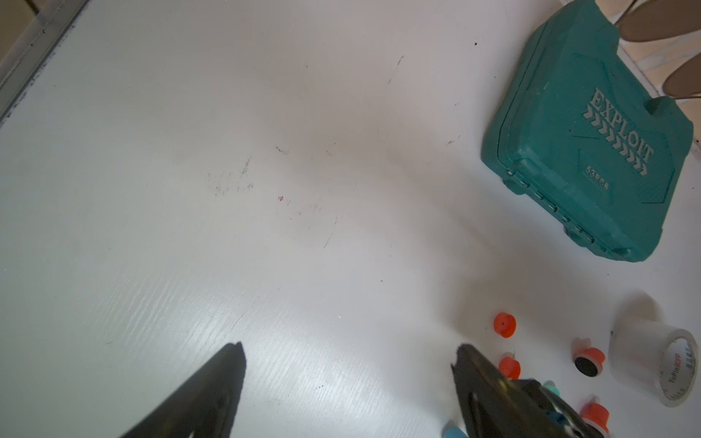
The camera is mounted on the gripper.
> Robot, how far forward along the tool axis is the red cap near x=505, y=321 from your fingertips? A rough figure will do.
around 15 cm
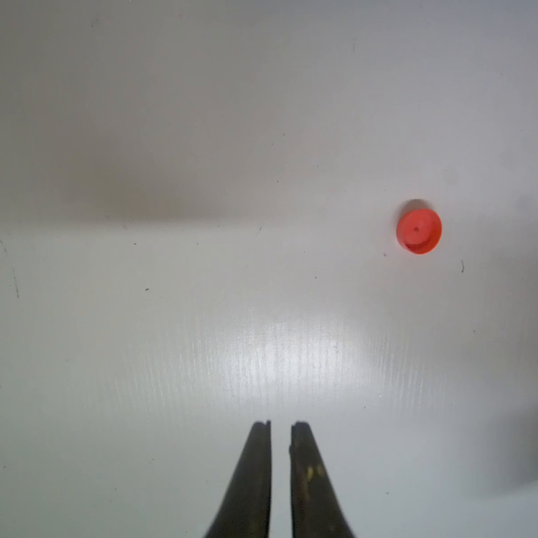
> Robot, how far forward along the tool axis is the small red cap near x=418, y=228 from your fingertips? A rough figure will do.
around 12 cm
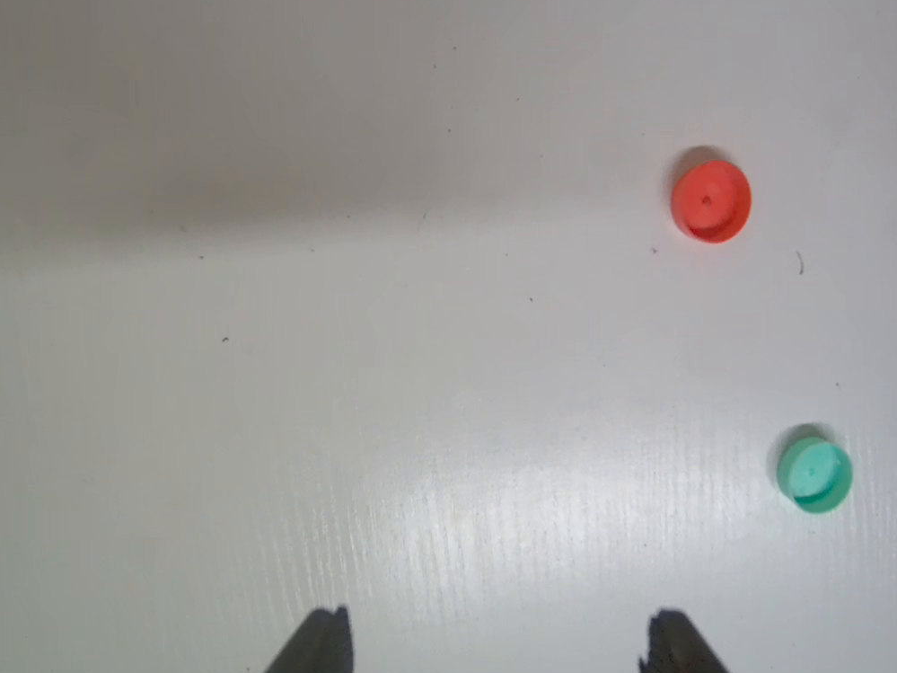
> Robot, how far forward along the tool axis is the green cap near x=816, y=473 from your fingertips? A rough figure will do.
around 12 cm
